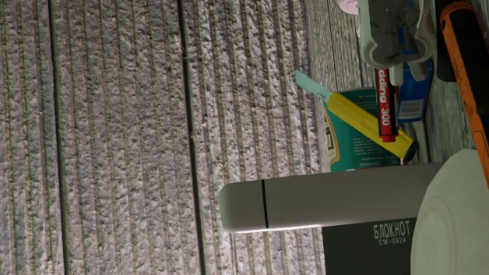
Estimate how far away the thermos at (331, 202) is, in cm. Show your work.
Opposite edges: (219, 209), (426, 189)
True span across the line of sight ≈ 20.3 cm
Span in pixels = sqrt((426 - 219)^2 + (209 - 189)^2) = 208 px
Focal length ≈ 710 px
Depth = focal length * true span / span in pixels = 710 * 20.3 / 208 = 69.3 cm
